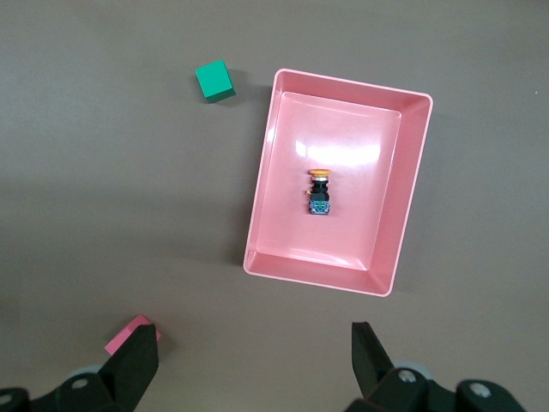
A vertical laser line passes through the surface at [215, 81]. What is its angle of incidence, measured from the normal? 1 deg
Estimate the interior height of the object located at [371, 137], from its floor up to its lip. 9.1 centimeters
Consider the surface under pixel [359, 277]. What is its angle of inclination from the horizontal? 85 deg
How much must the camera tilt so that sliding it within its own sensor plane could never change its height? 7 deg
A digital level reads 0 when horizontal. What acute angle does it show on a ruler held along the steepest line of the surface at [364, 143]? 1 deg
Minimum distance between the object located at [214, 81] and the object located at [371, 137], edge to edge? 6.4 centimeters
